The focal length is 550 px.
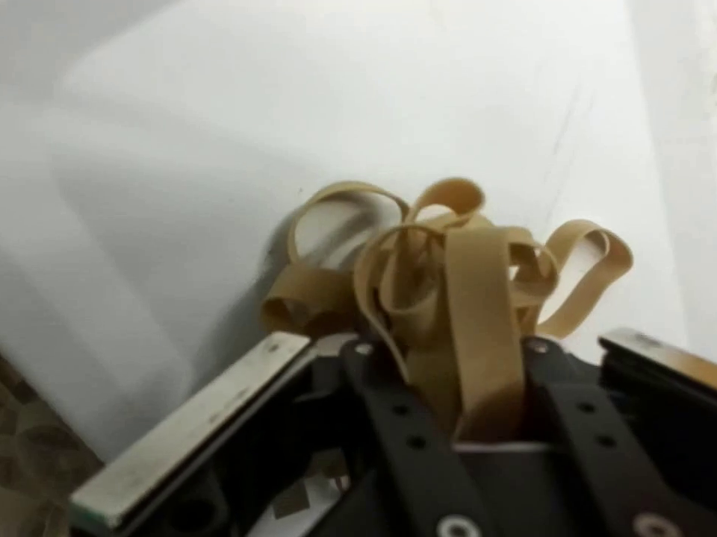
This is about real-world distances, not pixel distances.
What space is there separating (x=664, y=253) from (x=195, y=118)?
0.19 meters

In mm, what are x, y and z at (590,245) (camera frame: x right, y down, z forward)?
(89, -9, 215)

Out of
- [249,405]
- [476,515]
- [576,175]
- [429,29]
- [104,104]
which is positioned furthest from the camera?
[576,175]

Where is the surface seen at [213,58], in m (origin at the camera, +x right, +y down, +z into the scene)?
(-0.041, -0.060, 0.155)

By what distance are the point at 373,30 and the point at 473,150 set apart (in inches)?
2.07

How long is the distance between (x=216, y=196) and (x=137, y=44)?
4.7cm

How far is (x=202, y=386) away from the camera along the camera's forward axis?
185mm

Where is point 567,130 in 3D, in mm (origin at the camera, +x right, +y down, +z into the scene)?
(73, -49, 197)

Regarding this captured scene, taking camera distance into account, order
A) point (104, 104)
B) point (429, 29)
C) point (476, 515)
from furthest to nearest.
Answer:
1. point (429, 29)
2. point (104, 104)
3. point (476, 515)

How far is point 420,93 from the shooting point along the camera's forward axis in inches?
6.98

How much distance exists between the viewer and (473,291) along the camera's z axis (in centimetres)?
12.2

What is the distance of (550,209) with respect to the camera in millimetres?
207

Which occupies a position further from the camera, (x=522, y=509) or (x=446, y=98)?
(x=446, y=98)

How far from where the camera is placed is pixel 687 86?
200 mm

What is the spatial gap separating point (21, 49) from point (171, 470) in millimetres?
118

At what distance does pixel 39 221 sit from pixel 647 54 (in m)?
0.20

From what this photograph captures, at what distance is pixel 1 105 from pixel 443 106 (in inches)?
5.08

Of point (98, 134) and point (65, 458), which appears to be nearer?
point (98, 134)

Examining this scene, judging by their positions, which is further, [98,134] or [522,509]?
[98,134]

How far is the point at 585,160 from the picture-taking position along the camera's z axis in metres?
0.20

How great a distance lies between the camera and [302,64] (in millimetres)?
163

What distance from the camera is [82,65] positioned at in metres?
0.14

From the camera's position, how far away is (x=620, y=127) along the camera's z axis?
0.663 ft
